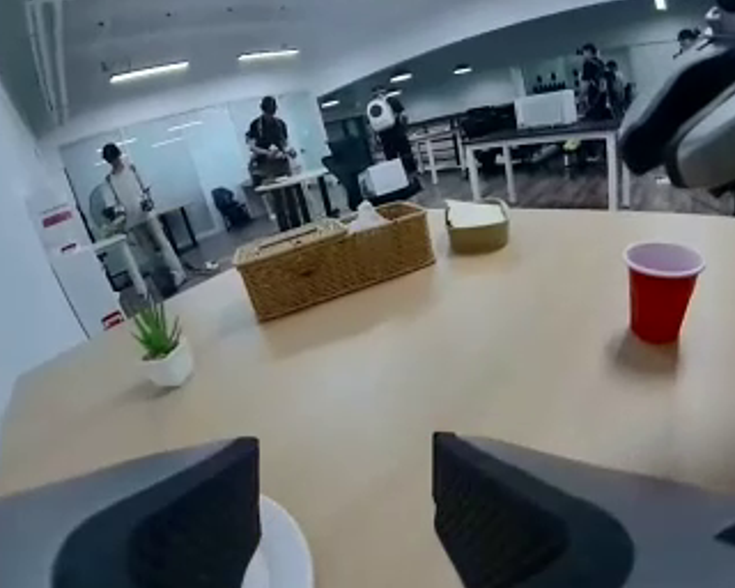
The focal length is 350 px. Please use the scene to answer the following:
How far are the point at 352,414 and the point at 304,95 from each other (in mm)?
5746

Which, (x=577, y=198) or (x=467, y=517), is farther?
(x=577, y=198)

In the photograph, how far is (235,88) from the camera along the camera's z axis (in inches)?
178.22

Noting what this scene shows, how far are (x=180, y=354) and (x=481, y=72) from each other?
5242 millimetres

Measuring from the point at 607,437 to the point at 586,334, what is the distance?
0.426 feet

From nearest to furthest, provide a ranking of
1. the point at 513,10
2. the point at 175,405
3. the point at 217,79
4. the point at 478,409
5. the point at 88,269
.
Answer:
1. the point at 478,409
2. the point at 175,405
3. the point at 88,269
4. the point at 513,10
5. the point at 217,79

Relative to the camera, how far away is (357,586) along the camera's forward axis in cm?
16.8

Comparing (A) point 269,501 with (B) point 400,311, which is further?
(B) point 400,311

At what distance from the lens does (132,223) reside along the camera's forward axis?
3256 mm

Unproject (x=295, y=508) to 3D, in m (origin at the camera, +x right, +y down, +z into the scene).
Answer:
(-0.050, 0.155, 0.225)

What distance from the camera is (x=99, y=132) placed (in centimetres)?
369.5

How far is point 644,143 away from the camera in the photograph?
0.475 ft

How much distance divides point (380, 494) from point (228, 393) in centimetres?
21.7

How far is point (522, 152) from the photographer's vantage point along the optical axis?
162.30 inches

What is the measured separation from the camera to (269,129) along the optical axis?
135.79 inches

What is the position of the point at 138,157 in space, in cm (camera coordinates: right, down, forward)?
(-321.6, -191.2, 407.1)

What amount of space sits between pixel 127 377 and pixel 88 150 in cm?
515.7

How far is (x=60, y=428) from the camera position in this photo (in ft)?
1.139

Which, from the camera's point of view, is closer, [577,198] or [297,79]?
[577,198]

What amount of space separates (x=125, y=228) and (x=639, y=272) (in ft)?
13.960

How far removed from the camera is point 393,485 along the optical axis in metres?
0.229

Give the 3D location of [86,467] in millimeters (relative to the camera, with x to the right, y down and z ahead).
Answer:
(-293, 190, 282)

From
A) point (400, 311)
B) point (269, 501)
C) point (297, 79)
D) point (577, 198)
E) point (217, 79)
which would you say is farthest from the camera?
point (297, 79)
